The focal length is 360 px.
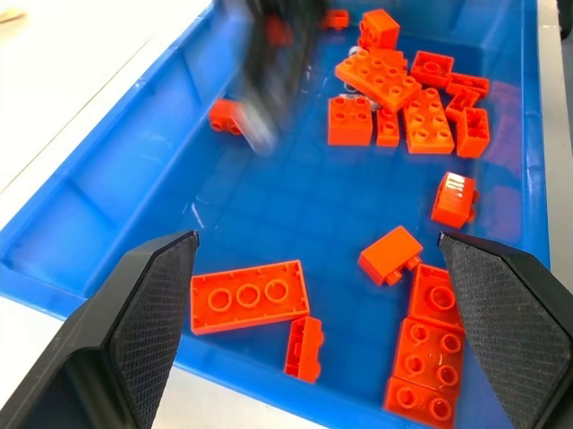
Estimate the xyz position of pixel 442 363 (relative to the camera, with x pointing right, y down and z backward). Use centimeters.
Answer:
(7.3, 6.8, -16.3)

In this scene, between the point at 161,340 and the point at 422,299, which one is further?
the point at 422,299

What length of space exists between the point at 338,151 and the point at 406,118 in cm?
5.6

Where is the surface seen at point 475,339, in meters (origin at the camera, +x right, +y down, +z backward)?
(0.045, 0.029, -0.083)

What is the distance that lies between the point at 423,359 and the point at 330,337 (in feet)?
0.148

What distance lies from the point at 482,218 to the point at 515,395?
153 mm

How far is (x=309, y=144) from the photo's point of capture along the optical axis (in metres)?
0.256

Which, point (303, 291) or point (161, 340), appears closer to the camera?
point (161, 340)

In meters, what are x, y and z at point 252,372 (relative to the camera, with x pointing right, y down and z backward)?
(-0.012, 0.055, -0.124)

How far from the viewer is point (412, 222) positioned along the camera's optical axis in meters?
0.218

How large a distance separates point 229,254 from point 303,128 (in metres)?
0.115

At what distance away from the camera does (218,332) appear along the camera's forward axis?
181mm

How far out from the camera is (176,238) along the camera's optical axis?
0.088 metres

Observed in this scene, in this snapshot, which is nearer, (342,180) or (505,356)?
(505,356)

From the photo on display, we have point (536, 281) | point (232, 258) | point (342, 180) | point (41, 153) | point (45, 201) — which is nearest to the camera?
point (536, 281)

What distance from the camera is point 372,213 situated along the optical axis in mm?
223

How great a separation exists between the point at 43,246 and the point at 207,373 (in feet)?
0.350

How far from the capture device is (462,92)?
26.6 cm

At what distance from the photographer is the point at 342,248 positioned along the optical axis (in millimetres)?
209

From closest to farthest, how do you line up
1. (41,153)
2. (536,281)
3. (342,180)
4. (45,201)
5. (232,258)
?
1. (536,281)
2. (45,201)
3. (232,258)
4. (342,180)
5. (41,153)

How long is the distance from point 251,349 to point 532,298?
0.139m

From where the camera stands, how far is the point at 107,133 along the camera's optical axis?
19.0 centimetres

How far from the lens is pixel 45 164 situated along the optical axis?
0.259m
